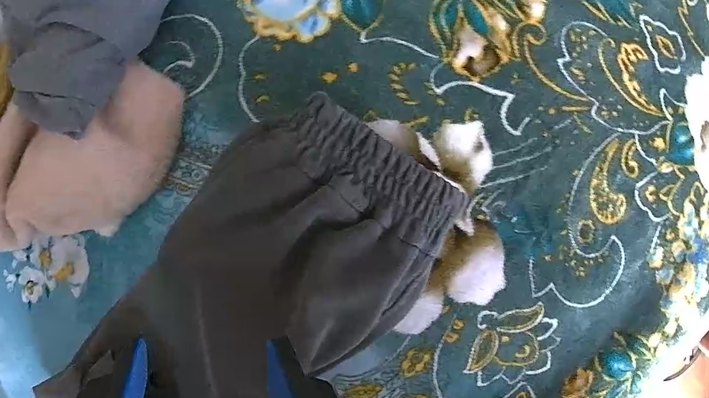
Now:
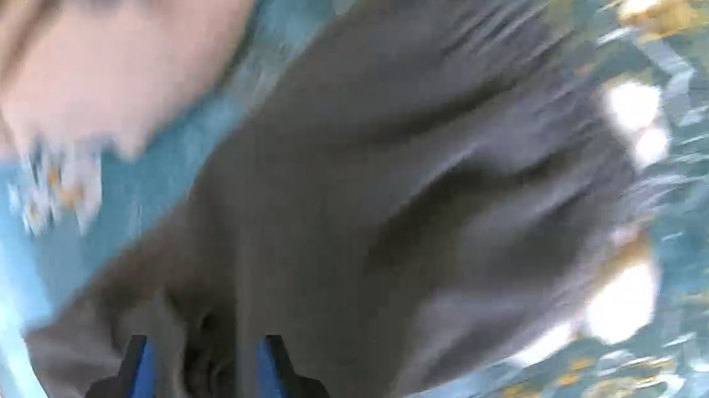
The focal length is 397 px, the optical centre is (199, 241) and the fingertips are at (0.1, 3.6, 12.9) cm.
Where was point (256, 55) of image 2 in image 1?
[190, 150]
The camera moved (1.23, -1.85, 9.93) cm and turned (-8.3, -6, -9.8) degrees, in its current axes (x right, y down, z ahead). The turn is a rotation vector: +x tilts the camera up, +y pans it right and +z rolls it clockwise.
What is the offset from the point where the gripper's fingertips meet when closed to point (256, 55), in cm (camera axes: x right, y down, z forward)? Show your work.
Same point in image 1: (190, 150)
Lens distortion: too large to triangulate
Depth ≈ 19.4 cm
Right of the camera ≈ 3.0 cm
Down from the camera ≈ -9.9 cm
From the fingertips = (right, down, depth) - fingertips = (3.0, -9.9, 19.4) - (0.1, 3.6, 12.9) = (2.9, -13.5, 6.5) cm
Would closing now pinch that exact spot? no
